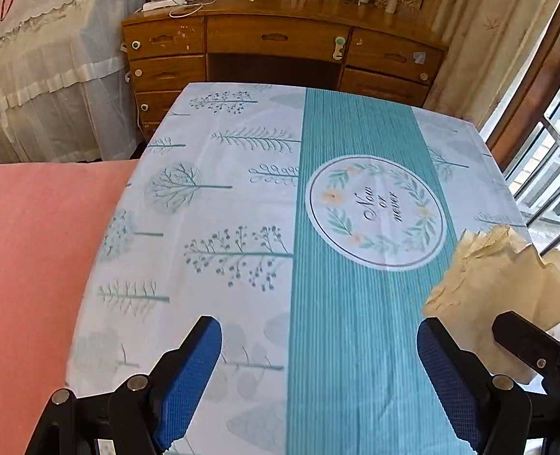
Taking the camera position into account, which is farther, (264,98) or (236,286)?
(264,98)

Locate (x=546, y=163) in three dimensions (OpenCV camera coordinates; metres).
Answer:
(0.787, -0.214, 0.623)

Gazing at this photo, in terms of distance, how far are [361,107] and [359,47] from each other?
502mm

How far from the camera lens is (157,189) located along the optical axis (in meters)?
0.399

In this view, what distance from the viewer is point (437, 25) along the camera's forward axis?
87.3 cm

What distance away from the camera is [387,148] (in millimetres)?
478

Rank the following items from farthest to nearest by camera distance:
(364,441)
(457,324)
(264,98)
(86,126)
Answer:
(86,126)
(264,98)
(364,441)
(457,324)

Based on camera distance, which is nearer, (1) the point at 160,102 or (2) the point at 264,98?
(2) the point at 264,98

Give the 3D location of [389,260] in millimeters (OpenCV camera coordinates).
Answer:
(132, 40, 346)

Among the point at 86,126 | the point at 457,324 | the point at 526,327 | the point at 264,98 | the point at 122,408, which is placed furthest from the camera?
the point at 86,126

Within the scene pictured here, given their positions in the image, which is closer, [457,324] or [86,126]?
[457,324]

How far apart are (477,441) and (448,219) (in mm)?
401

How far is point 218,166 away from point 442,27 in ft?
3.476

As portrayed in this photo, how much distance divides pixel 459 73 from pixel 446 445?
37.98 inches

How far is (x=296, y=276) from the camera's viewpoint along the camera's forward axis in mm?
330

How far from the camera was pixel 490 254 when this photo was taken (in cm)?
12.7

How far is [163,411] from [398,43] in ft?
3.629

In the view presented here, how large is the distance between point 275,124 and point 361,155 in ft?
0.510

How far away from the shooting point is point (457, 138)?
529 millimetres

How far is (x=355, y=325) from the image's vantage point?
29.7 cm

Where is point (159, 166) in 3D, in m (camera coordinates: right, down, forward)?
(-0.185, -0.095, 0.428)

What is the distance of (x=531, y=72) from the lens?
0.539m

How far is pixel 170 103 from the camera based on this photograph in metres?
1.143
